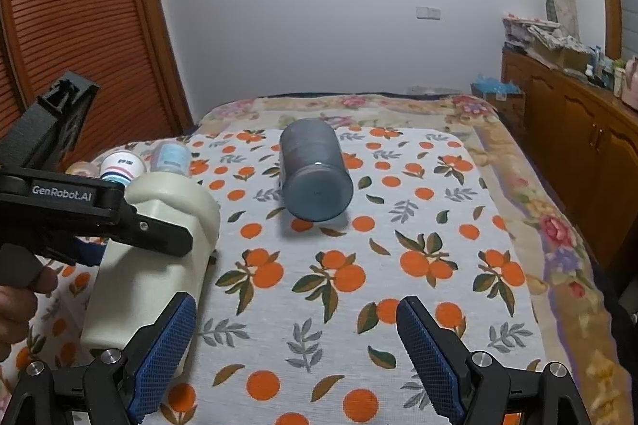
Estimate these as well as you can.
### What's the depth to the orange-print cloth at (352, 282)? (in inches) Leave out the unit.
8.5

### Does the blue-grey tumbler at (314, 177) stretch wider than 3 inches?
nope

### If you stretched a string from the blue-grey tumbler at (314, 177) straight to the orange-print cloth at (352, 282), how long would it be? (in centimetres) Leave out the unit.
9.0

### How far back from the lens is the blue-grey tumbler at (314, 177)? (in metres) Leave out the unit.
0.240

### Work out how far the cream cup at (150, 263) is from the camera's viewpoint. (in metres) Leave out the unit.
0.164

